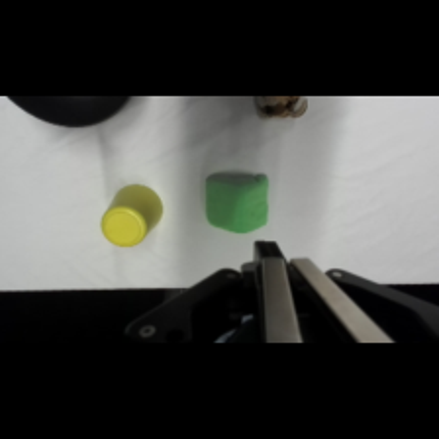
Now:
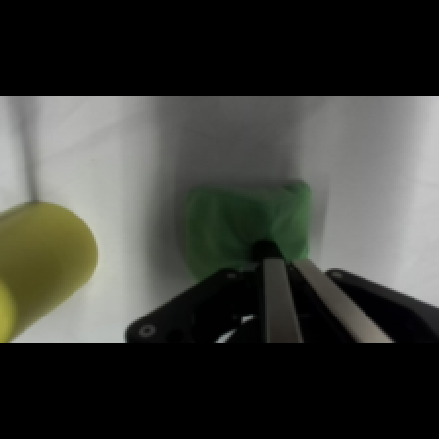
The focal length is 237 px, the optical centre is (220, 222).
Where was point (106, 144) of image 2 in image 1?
[169, 157]
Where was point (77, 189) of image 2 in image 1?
[154, 178]
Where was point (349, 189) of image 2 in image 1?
[289, 179]
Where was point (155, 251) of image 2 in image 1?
[190, 209]
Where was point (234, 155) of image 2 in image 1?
[229, 162]
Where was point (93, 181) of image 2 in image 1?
[162, 175]
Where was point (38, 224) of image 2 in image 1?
[143, 195]
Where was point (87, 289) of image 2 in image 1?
[157, 226]
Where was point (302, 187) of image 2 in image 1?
[264, 178]
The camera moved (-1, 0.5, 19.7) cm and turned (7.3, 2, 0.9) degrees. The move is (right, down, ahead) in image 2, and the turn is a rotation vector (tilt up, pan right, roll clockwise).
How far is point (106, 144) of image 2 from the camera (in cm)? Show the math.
In image 1: (169, 157)
Lens distortion: small
Without the rotation = (169, 157) rotated by (-7.3, -2, -0.9) degrees = (161, 189)
Parallax in x = 161 - 106 = 55 px
Pixels from centre = 161 - 220 = -59 px
Depth = (focal length · move right - pixels from centre · move ahead) / parallax = (237 · (-1) - (-59) · 19.7) / 55 = (-237 - (-1162.3)) / 55 = 925.3 / 55 = 16.8 cm
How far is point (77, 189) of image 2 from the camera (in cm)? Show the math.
In image 1: (154, 178)
Lens distortion: small
Without the rotation = (154, 178) rotated by (-7.3, -2, -0.9) degrees = (146, 209)
Parallax in x = 146 - 77 = 69 px
Pixels from centre = 146 - 220 = -74 px
Depth = (focal length · move right - pixels from centre · move ahead) / parallax = (237 · (-1) - (-74) · 19.7) / 69 = (-237 - (-1457.8)) / 69 = 1220.8 / 69 = 17.7 cm
